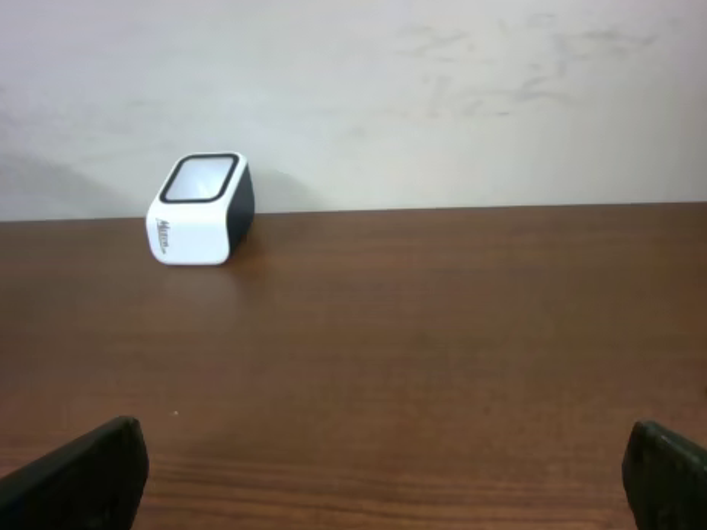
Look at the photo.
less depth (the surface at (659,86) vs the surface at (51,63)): The surface at (659,86).
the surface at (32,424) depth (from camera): 35.7 centimetres.
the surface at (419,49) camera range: 54.2 centimetres.
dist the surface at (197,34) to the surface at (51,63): 18.8 centimetres.
